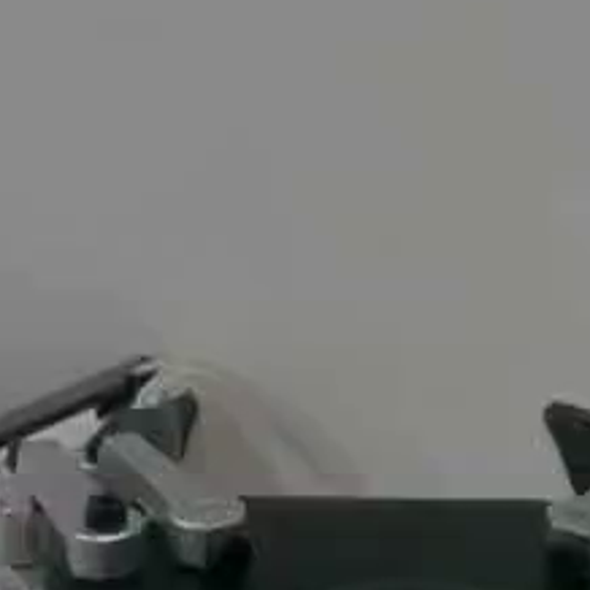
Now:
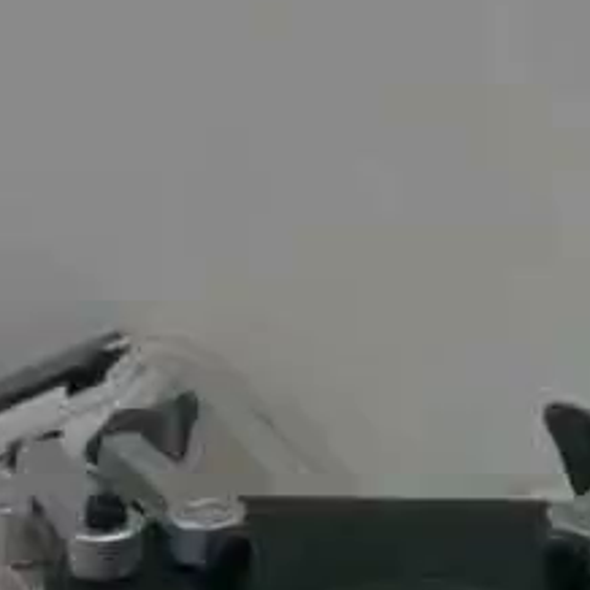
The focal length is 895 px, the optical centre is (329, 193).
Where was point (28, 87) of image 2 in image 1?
[59, 117]
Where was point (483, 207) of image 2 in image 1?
[503, 232]
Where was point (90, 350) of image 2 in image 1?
[119, 374]
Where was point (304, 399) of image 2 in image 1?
[328, 421]
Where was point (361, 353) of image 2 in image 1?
[384, 375]
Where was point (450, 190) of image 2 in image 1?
[471, 216]
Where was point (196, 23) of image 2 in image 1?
[222, 54]
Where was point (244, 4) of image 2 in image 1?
[269, 35]
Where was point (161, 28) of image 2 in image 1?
[188, 59]
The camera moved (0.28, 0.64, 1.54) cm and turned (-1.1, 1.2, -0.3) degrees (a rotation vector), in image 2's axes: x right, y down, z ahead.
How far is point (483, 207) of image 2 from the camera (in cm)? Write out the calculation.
Match in image 1: (503, 232)
Lens distortion: small
Without the rotation = (503, 232) rotated by (1.1, -1.2, 0.3) degrees = (483, 216)
Disparity in y = 216 - 207 = 9 px, too small to triangulate
Estimated depth ~ 64.8 cm
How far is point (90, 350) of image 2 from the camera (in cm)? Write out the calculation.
Match in image 1: (119, 374)
Lens distortion: small
Without the rotation = (119, 374) rotated by (1.1, -1.2, 0.3) degrees = (99, 356)
Disparity in x = 99 - 90 = 9 px, too small to triangulate
Estimated depth ~ 69.4 cm
